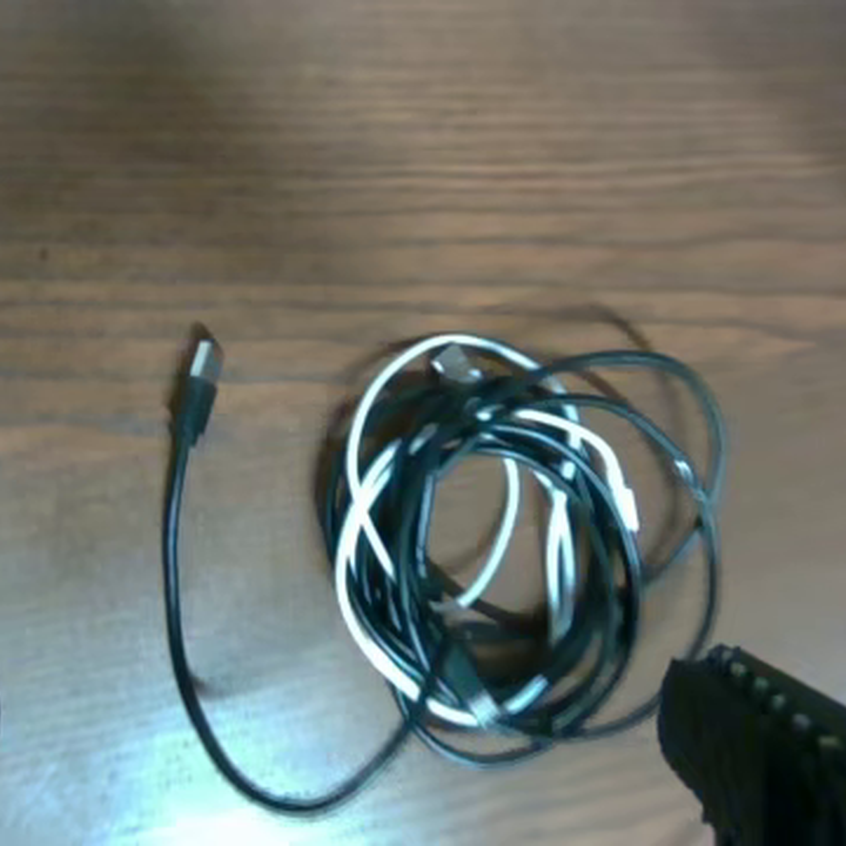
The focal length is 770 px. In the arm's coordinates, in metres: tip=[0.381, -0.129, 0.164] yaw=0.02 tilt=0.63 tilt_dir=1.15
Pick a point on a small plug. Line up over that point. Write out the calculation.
Small plug: at (200, 377)
Going straight down, the gripper lands at: (179, 572)
Error right in the picture ≈ 0.004 m
Error up in the picture ≈ 0.065 m
Picture right, in the arm's axes = (cos(yaw), sin(yaw)) = (cos(0.02), sin(0.02)) = (1.000, 0.020)
Picture up, in the arm's axes = (-sin(yaw), cos(yaw)) = (-0.020, 1.000)
Move = error right · picture right + error up · picture up = 0.004 · (1.000, 0.020) + 0.065 · (-0.020, 1.000) = (0.003, 0.065) m
New position = tip + move = (0.381, -0.129) + (0.003, 0.065) = (0.384, -0.064) m
Length of the move = √(0.003² + 0.065²) = 0.065 m
Lined up already (within 0.02 m)? 0.065 ≥ 0.02, so no
